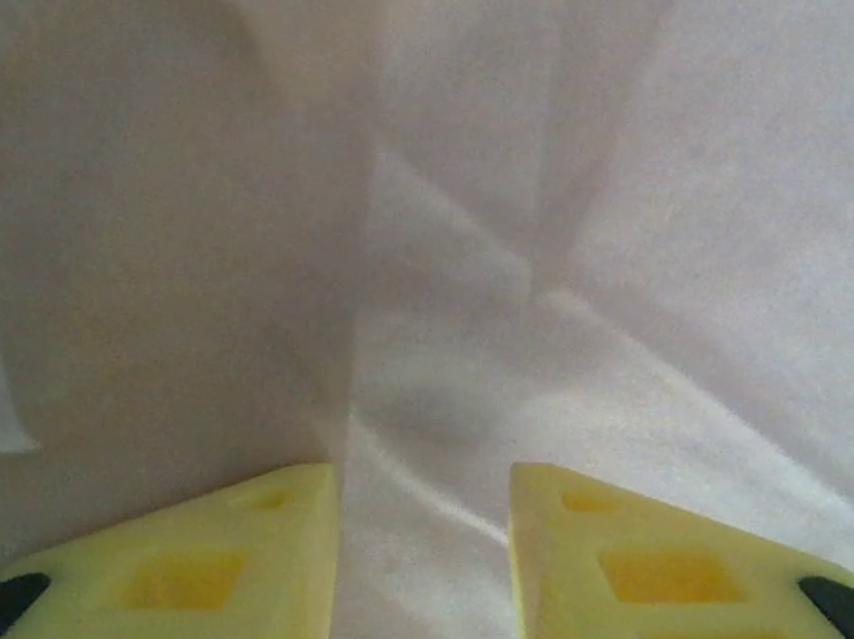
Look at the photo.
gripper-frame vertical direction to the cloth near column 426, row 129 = up
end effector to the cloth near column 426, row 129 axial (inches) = 0.5
